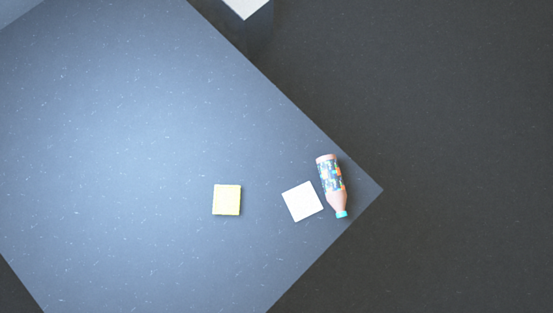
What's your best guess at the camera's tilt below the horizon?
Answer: 75 deg
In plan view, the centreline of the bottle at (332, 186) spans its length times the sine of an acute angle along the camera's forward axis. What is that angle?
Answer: 77 deg
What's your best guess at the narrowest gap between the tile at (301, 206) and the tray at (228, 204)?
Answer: 12.8 cm
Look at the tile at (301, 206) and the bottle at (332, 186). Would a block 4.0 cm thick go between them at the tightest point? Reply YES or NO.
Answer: NO
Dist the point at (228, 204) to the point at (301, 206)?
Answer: 22.0 cm
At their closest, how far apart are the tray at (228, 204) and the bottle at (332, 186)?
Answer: 24.2 cm
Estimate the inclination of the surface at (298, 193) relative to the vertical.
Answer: 90 deg
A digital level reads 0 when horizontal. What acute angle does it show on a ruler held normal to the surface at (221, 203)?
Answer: 90 deg
